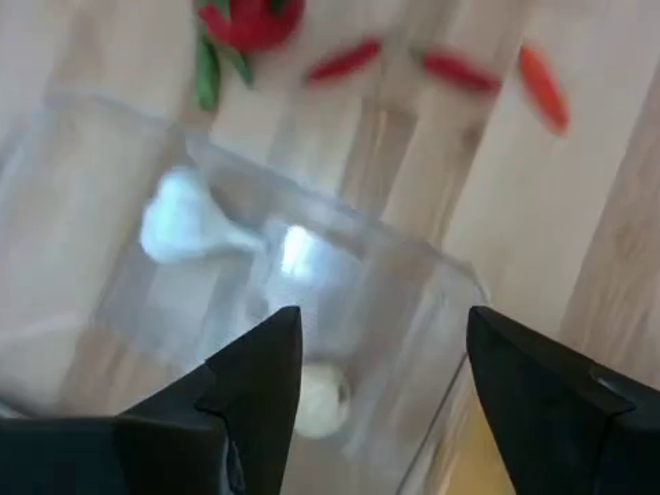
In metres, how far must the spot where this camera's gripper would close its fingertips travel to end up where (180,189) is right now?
0.18

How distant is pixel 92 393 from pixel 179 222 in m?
0.15

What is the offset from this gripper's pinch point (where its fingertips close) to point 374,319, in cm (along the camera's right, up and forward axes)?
(1.6, -2.7, 18.3)

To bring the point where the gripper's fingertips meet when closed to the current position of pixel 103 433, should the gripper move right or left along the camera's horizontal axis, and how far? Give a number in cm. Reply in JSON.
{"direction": "left", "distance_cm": 3.2}

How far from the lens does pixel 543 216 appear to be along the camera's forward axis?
28.2 centimetres

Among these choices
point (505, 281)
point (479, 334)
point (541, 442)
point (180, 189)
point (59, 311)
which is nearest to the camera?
point (541, 442)

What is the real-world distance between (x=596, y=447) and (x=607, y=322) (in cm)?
25.6

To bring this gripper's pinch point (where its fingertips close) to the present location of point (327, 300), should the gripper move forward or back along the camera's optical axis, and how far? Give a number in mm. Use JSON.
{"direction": "forward", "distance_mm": 188}

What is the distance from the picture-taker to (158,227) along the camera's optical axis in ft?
0.85

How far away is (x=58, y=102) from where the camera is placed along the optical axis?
32.9cm

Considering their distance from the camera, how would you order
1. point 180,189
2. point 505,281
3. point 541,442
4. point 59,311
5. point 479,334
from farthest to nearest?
point 59,311 > point 505,281 > point 180,189 > point 479,334 > point 541,442

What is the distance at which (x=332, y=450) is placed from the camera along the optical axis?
291 mm

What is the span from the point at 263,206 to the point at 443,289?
0.433ft

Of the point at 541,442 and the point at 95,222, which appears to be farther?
the point at 95,222

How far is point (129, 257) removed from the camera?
31.5 centimetres

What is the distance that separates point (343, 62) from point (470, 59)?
85mm

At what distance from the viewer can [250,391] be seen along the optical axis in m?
0.07

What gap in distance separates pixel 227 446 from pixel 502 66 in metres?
0.30

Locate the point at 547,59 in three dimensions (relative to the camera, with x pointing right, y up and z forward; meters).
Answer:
(0.143, 0.123, 0.286)

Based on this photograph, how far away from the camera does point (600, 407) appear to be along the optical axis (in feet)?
0.19

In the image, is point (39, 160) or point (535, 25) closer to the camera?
point (535, 25)

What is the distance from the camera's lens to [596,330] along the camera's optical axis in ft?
0.90

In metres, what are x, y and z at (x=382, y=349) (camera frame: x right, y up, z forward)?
(0.035, -0.067, 0.290)

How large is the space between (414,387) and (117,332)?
20.7 centimetres

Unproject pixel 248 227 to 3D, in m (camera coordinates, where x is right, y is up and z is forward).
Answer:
(-0.055, 0.013, 0.305)

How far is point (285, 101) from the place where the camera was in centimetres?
30.7

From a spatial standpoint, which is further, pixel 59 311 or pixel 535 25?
pixel 59 311
